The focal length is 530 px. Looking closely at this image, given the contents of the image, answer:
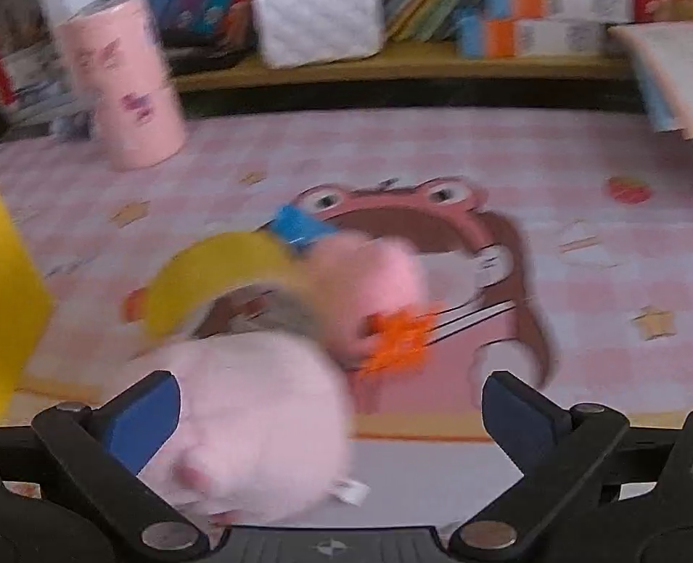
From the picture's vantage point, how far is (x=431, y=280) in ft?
1.077

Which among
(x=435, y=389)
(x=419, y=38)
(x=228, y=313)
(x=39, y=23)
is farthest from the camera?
(x=39, y=23)

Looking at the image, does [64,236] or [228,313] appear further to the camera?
[64,236]

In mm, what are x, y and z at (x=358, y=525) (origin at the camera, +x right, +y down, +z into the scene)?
(6, 106, 220)

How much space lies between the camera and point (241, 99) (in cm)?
59.7

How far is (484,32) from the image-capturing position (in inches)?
18.86

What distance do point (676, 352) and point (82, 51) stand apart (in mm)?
512

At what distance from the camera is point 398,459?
0.242 meters

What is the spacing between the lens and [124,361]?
0.309 m

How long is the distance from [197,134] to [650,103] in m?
0.426

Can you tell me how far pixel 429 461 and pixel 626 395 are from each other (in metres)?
0.107

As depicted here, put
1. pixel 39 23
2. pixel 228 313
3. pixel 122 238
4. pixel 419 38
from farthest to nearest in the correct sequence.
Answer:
pixel 39 23 → pixel 419 38 → pixel 122 238 → pixel 228 313

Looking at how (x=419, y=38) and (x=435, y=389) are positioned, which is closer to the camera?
(x=435, y=389)

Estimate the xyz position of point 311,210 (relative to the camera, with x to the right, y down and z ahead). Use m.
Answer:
(-0.026, -0.052, 0.400)

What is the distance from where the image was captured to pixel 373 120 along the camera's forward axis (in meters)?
0.504

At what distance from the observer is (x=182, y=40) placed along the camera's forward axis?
583mm

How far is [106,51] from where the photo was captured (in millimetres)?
418

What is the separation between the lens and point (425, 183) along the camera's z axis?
1.345ft

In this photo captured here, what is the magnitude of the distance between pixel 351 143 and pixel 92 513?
1.444ft

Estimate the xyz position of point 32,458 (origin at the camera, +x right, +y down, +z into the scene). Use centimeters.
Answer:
(-5.2, 3.1, 7.7)

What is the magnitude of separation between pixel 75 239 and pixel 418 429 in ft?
1.081

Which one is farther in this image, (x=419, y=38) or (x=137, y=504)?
(x=419, y=38)

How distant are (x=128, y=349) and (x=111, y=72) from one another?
268 millimetres
